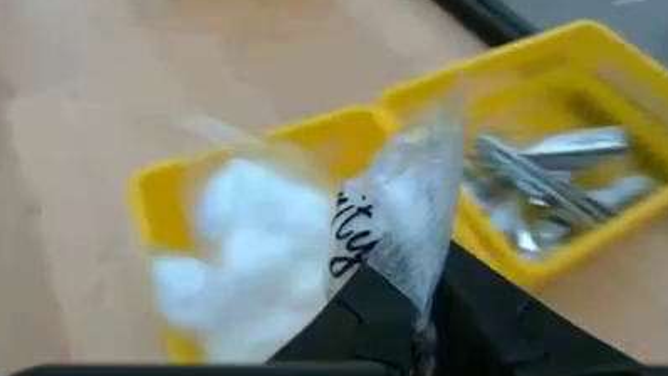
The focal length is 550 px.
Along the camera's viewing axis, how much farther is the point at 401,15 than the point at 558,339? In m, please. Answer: Approximately 0.335 m.
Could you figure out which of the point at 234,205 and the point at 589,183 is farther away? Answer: The point at 589,183.
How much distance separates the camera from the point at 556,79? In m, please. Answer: Approximately 0.312 m.
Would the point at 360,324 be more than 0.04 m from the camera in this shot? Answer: Yes.
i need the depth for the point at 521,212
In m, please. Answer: Approximately 0.274 m.
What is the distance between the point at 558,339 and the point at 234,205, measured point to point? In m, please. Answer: Approximately 0.144 m.
